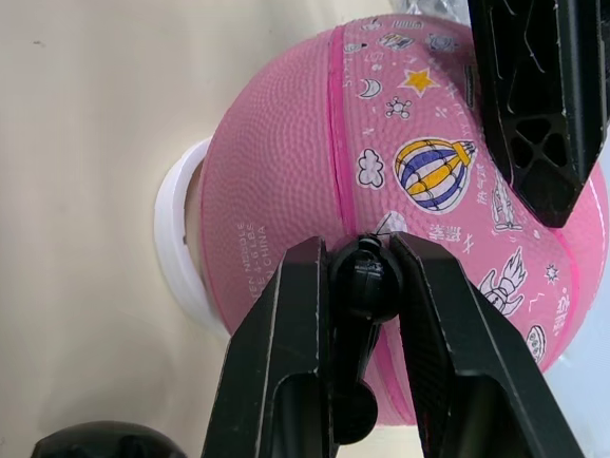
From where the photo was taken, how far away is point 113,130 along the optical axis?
0.727 ft

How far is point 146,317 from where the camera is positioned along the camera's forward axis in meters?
0.20

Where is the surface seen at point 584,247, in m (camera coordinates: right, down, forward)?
(0.088, 0.006, 0.126)

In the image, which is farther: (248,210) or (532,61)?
(248,210)

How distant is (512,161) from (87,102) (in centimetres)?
20.4

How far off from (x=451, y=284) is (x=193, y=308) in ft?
0.58

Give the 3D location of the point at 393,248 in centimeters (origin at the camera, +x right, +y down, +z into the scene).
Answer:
(2.1, 0.5, 9.6)

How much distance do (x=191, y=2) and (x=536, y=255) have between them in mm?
295

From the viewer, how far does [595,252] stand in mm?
129

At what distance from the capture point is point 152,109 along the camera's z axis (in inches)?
9.70

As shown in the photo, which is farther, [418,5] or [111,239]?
[418,5]

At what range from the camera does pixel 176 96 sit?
0.866ft

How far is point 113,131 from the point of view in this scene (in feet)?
0.73

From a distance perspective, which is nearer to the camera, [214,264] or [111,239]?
[214,264]

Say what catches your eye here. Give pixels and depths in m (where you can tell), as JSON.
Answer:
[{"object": "white ring", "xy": [179, 235]}, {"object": "black T-handle", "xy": [108, 451]}, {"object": "small black round fitting", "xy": [363, 275], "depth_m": 0.085}]

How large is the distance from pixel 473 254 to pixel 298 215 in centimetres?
4.9

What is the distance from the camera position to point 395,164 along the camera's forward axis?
10.8cm

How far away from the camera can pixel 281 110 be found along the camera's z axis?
121 millimetres
